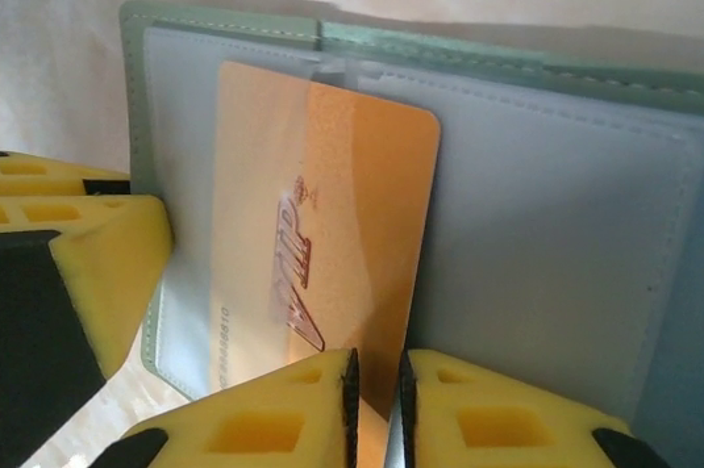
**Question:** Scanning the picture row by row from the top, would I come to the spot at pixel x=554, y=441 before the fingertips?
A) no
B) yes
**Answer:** A) no

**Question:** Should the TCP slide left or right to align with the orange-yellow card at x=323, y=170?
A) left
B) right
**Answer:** A) left

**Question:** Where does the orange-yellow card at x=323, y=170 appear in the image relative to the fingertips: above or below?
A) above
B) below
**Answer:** A) above

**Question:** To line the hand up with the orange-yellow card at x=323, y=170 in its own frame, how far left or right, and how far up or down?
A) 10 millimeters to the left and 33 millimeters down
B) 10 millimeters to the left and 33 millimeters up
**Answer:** B) 10 millimeters to the left and 33 millimeters up

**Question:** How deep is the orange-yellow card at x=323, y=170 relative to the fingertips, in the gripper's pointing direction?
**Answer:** 17 millimeters

